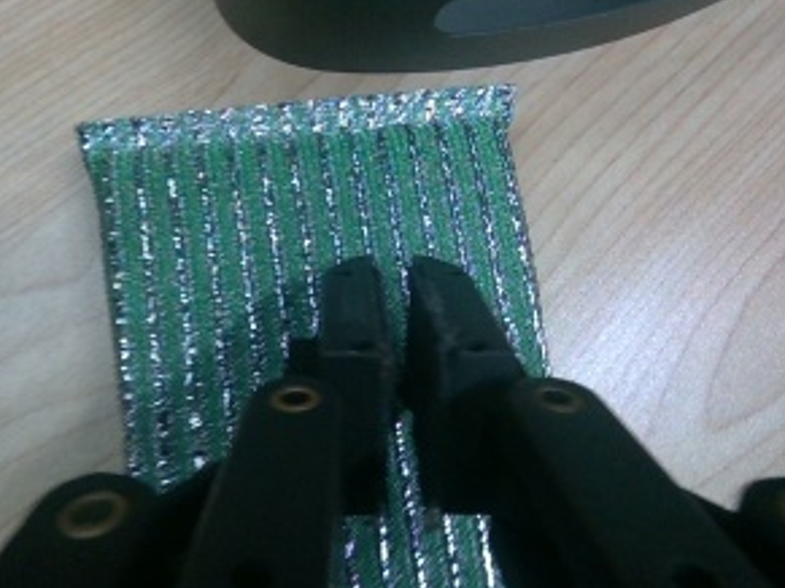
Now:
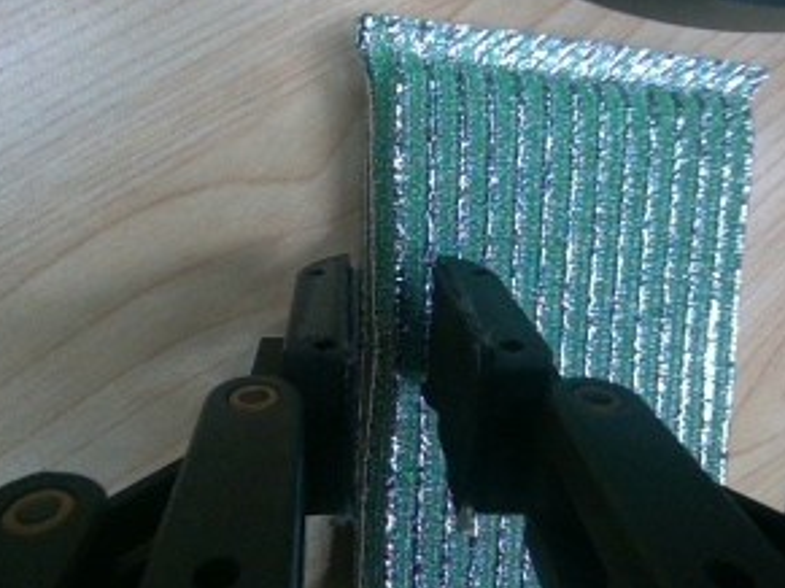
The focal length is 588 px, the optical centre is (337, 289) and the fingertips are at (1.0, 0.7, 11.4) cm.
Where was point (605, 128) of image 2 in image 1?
[358, 174]
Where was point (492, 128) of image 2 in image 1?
[239, 198]
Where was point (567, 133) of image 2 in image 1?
[320, 185]
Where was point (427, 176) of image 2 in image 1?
[176, 255]
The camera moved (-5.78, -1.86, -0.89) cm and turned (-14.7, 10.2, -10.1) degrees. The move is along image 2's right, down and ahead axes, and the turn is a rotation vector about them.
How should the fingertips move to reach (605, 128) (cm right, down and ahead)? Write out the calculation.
In image 1: (358, 174)
Lens distortion: small
Without the rotation = (358, 174) rotated by (14.7, -10.2, 10.1) degrees = (286, 1)
Shift in x = 286 − 605 = -319 px
Pixels from centre = 286 − 337 = -51 px
Depth = (focal length × move right − pixels from centre × move ahead) / shift = (588 × (-5.78) − (-51) × (-0.89)) / (-319) = (-3398.64 − 45.39) / (-319) = -3444.03 / (-319) = 10.8 cm
Right of the camera = (x − centre x) × depth / focal length = (605 − 337) × 10.8 / 588 = 4.9 cm
Down from the camera = (y − centre y) × depth / focal length = (128 − 289) × 10.8 / 588 = -3.0 cm
From the fingertips = (right, down, depth) − fingertips = (4.9, -3.0, 10.8) − (1.0, 0.7, 11.4) = (3.9, -3.7, -0.6) cm
Would the fingertips close on that exact spot? no
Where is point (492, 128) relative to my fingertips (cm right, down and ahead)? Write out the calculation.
In image 1: (239, 198)
Lens distortion: small
Without the rotation = (239, 198) rotated by (14.7, -10.2, 10.1) degrees = (148, -3)
Shift in x = 148 − 492 = -344 px
Pixels from centre = 148 − 337 = -189 px
Depth = (focal length × move right − pixels from centre × move ahead) / shift = (588 × (-5.78) − (-189) × (-0.89)) / (-344) = (-3398.64 − 168.21) / (-344) = -3566.85 / (-344) = 10.4 cm
Right of the camera = (x − centre x) × depth / focal length = (492 − 337) × 10.4 / 588 = 2.7 cm
Down from the camera = (y − centre y) × depth / focal length = (128 − 289) × 10.4 / 588 = -2.8 cm
From the fingertips = (right, down, depth) − fingertips = (2.7, -2.8, 10.4) − (1.0, 0.7, 11.4) = (1.7, -3.5, -1.0) cm
Would the fingertips close on that exact spot? no
